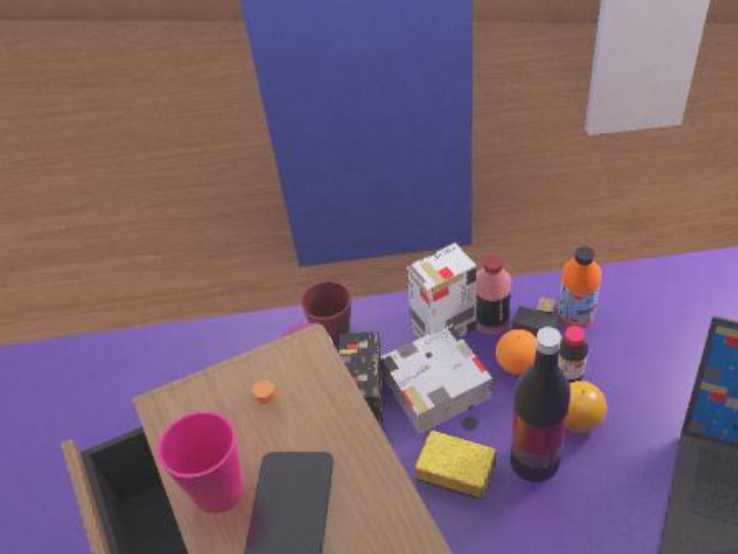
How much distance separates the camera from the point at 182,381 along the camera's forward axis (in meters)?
1.031

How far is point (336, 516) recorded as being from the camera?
89.5 cm

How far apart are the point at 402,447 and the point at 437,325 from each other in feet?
0.668

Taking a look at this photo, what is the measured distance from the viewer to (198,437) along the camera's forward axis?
903 millimetres

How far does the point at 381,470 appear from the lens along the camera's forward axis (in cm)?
92.5

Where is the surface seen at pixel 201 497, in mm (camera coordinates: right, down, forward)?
(-163, 218, 875)

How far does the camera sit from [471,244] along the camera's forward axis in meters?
2.769

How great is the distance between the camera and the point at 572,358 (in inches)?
51.05

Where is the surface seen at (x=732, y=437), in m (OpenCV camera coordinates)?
(0.545, 0.243, 1.222)

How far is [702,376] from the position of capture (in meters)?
1.211

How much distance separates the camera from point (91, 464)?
39.88 inches

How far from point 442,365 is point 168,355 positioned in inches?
18.10

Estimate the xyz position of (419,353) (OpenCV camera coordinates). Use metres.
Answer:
(0.080, 0.121, 1.351)

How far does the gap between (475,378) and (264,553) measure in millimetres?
528

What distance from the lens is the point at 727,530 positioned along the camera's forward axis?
3.750 ft
